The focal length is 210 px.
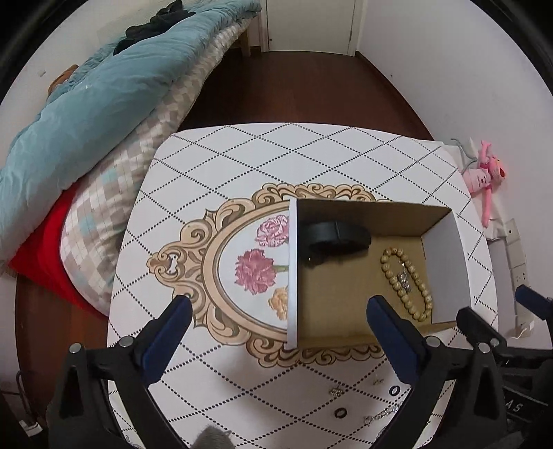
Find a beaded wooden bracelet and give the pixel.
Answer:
(407,283)

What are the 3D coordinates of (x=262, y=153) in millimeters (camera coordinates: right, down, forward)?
(-23, -119, 293)

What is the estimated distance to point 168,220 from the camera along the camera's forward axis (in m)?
0.252

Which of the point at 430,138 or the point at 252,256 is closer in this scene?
the point at 252,256

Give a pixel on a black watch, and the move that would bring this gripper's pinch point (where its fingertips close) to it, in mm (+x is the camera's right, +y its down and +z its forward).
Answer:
(336, 238), offset (52, -31, 52)

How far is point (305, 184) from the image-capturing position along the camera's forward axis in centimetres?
26.8

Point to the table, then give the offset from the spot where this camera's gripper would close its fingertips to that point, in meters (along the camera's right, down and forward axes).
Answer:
[276,162], offset (-0.002, -0.135, 0.154)

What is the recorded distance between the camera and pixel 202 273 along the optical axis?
0.734ft

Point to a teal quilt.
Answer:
[86,104]

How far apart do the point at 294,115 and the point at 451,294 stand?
1101 millimetres

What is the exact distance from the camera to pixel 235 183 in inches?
10.70

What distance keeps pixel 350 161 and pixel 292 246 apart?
197mm

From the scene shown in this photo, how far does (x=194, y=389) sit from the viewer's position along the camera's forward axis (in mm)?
171

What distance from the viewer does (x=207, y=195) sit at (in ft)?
0.869

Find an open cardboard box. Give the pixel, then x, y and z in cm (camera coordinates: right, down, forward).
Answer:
[445,263], at (18.7, 3.1, 18.1)

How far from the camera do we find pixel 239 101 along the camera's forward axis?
1.079 m

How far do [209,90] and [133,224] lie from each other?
4.482ft

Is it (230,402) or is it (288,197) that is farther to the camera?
(288,197)

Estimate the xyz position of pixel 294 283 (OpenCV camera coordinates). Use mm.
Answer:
(12, 34, 147)

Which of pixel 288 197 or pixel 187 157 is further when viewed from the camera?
pixel 187 157

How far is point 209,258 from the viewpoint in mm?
231

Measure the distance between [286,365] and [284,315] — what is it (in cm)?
5.3
